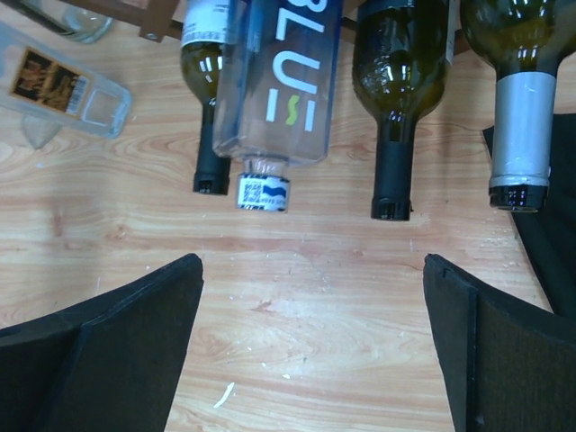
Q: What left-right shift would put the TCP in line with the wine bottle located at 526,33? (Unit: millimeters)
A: right: 105 millimeters
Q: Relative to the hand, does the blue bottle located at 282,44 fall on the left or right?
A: left
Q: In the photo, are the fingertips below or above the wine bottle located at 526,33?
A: below
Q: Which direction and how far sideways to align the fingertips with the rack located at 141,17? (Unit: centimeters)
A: left: 15.5 centimeters
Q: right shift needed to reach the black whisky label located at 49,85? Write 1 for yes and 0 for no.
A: 0
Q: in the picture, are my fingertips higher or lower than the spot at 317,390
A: higher
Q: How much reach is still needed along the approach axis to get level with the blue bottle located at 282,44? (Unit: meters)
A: approximately 0.137 meters
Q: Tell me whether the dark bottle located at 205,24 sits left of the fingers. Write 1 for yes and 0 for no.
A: 1
